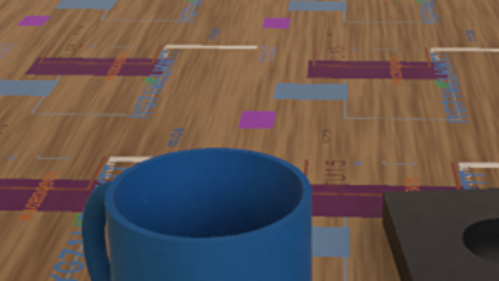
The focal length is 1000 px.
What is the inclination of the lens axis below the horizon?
24 degrees

